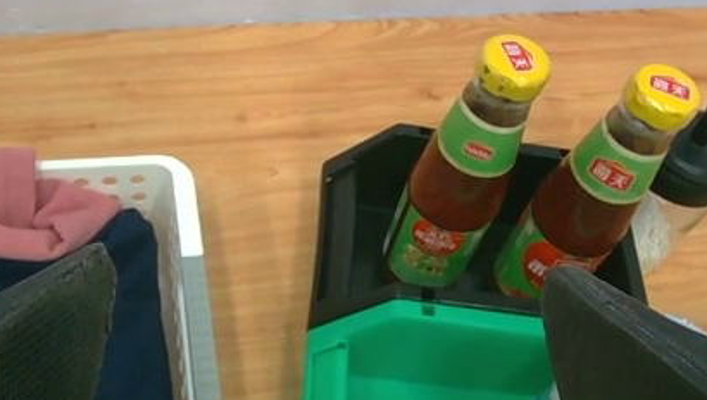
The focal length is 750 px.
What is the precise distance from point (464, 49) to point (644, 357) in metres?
0.541

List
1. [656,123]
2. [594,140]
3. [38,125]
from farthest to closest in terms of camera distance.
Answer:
[38,125], [594,140], [656,123]

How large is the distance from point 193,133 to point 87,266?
39.5 centimetres

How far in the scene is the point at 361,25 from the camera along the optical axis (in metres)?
0.617

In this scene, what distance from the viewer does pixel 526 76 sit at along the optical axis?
1.079 ft

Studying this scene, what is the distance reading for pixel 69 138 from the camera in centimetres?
49.9

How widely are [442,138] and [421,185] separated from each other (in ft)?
0.114

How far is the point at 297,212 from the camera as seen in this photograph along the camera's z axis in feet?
1.634

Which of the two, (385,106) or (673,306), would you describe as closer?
(673,306)

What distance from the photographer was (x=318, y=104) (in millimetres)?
557

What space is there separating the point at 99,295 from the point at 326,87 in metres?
0.448

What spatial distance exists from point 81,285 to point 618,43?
622mm

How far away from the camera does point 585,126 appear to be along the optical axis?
0.593m

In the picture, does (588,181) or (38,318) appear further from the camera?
(588,181)

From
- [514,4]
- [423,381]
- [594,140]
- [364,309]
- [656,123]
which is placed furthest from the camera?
[514,4]

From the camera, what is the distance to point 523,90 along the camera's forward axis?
0.330 metres

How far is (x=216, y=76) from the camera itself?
1.820ft

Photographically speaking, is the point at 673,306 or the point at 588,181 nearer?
the point at 588,181

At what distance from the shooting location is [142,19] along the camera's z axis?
0.565 meters

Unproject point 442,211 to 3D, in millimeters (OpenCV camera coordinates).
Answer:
(47, 6, 397)

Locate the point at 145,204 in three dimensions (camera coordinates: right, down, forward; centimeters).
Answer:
(-11.7, 0.2, 41.7)

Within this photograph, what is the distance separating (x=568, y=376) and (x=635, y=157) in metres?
0.246

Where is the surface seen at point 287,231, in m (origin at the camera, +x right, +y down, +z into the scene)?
(-0.044, 0.021, 0.488)
